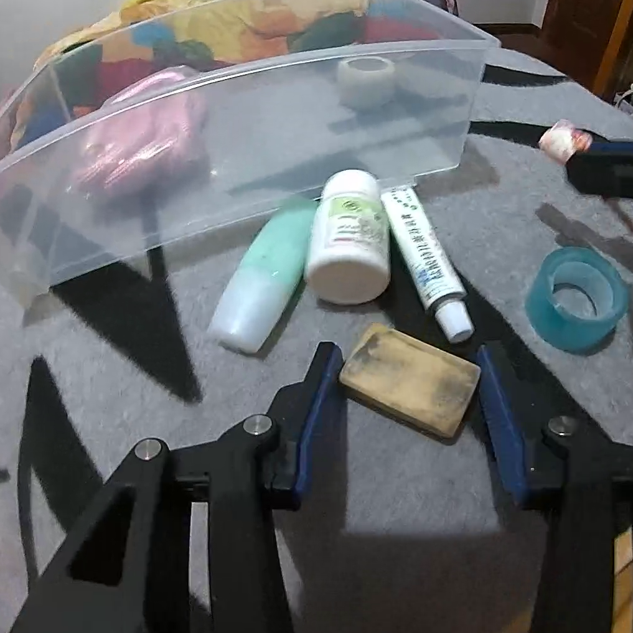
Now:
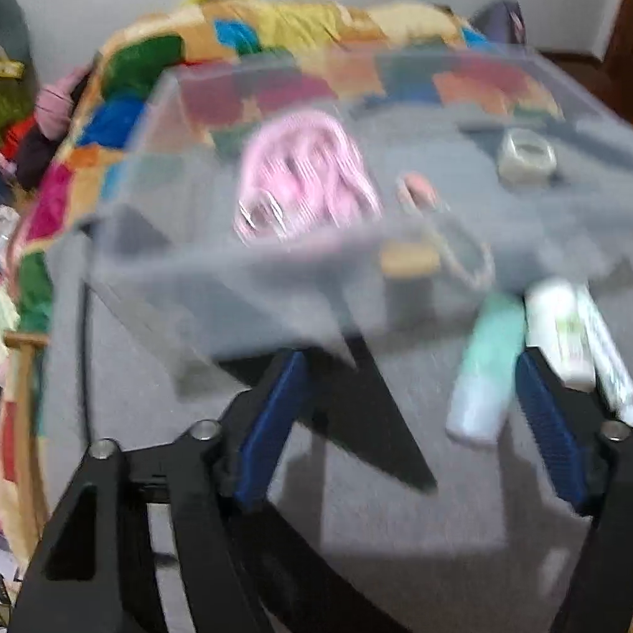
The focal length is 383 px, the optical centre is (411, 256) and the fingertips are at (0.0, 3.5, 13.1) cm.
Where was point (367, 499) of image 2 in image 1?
[139, 410]
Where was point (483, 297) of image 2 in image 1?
[287, 200]
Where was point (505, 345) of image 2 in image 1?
[286, 240]
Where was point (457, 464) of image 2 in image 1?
[225, 372]
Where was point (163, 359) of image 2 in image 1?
[19, 298]
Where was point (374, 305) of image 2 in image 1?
[180, 220]
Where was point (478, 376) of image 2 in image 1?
[250, 273]
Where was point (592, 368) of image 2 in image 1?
[386, 257]
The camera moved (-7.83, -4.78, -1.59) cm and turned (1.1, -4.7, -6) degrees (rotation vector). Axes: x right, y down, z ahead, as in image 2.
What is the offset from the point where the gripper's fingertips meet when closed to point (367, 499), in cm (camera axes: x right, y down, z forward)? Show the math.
In image 1: (139, 410)
Lens distortion: too large to triangulate
Depth ≈ 12.7 cm
Right of the camera ≈ -1.7 cm
Down from the camera ≈ 9.5 cm
Offset = (right, down, depth) - fingertips = (-1.7, 9.5, 12.7) - (0.0, 3.5, 13.1) = (-1.7, 6.0, -0.4) cm
If I closed now, would that point be between the fingertips? no
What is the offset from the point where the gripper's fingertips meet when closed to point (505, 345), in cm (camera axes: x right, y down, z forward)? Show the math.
In image 1: (286, 240)
Lens distortion: small
With the camera's turn undone = (286, 240) rotated by (-1.1, 4.7, 6) degrees = (322, 237)
Shift in x = 322 - 505 = -183 px
Pixels from centre = 322 - 411 = -89 px
Depth = (focal length × move right - pixels from centre × move ahead) / shift = (383 × (-7.83) - (-89) × (-1.59)) / (-183) = (-2998.89 - 141.51) / (-183) = -3140.4 / (-183) = 17.2 cm
Right of the camera ≈ 4.4 cm
Down from the camera ≈ 4.1 cm
Offset = (right, down, depth) - fingertips = (4.4, 4.1, 17.2) - (0.0, 3.5, 13.1) = (4.4, 0.6, 4.1) cm
If I closed now, would that point be between the fingertips? no
